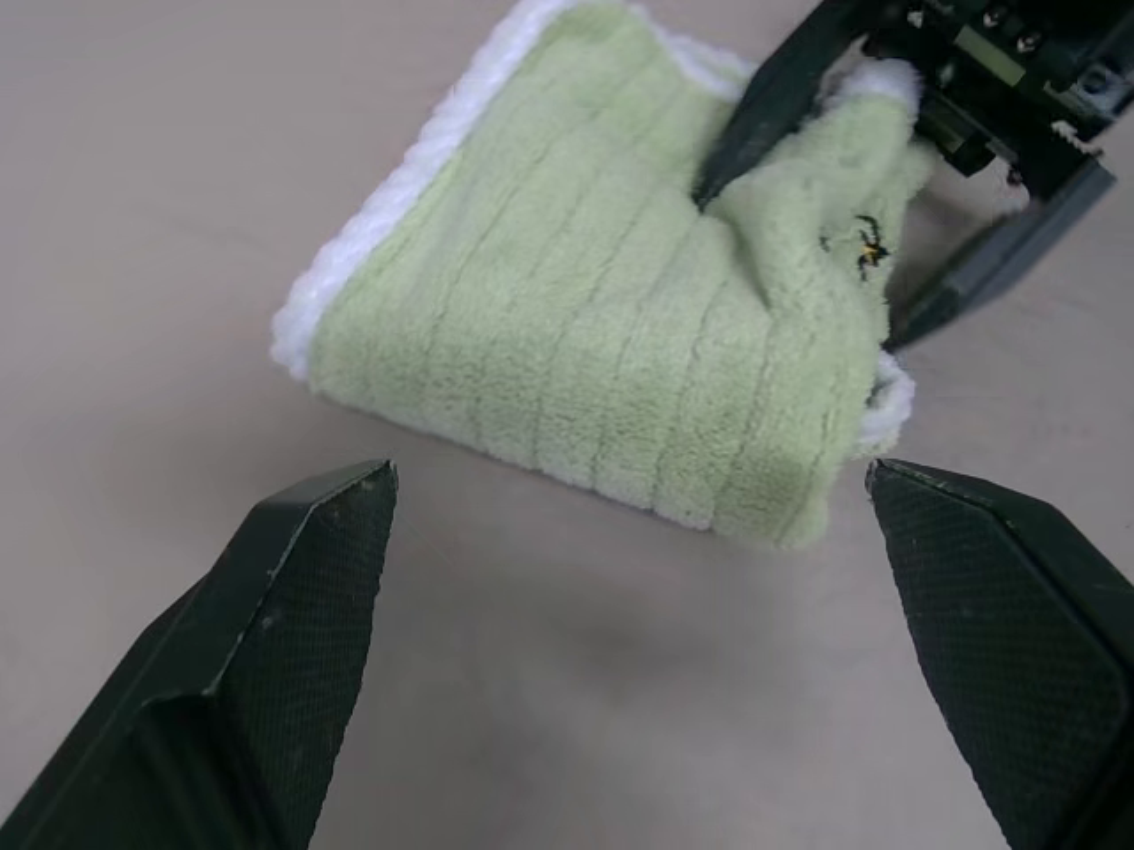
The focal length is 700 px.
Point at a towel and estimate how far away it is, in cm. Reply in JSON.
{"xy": [534, 301], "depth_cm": 14.0}
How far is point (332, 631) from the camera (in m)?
0.077
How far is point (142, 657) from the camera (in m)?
0.059
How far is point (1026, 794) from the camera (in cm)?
6.7
